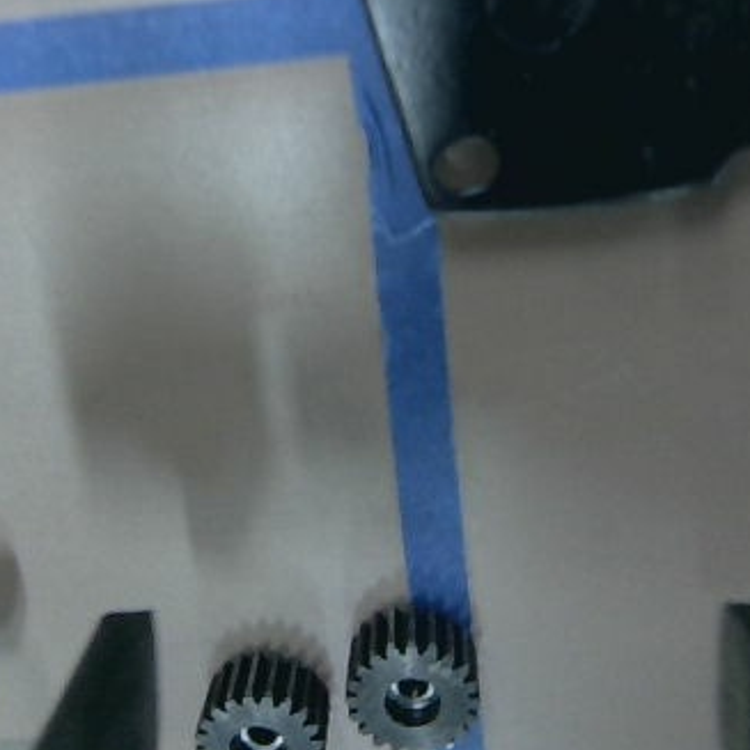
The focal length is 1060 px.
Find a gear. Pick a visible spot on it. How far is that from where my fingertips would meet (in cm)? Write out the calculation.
Where the fingertips would meet: at (432, 642), depth ≈ 16.0 cm
Gear: at (413, 691), depth ≈ 17.7 cm
Forward = object depth - fingertip depth = 17.7 - 16.0 = 1.7 cm
Right of the fingertips ≈ -0.2 cm
Down from the fingertips ≈ 1.4 cm
Distance = √(forward² + right² + down²) = √(1.7² + (-0.2)² + 1.4²) = 2.2 cm
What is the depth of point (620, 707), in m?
0.18
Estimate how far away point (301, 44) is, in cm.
15.3
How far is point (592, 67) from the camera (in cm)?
14.3
